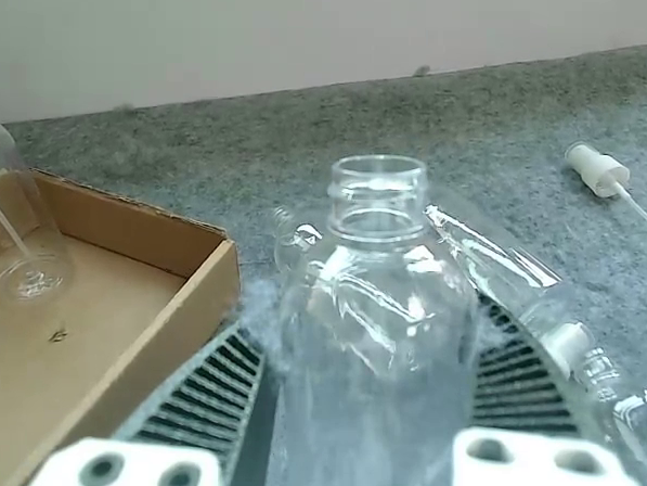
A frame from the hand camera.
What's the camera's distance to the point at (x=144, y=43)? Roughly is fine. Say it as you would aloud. forty-two centimetres
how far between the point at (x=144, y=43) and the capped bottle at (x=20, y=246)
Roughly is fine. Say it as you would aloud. twenty-three centimetres
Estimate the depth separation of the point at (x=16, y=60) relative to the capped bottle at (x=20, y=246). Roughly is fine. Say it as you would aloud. thirteen centimetres
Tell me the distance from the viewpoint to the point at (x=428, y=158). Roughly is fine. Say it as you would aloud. forty centimetres
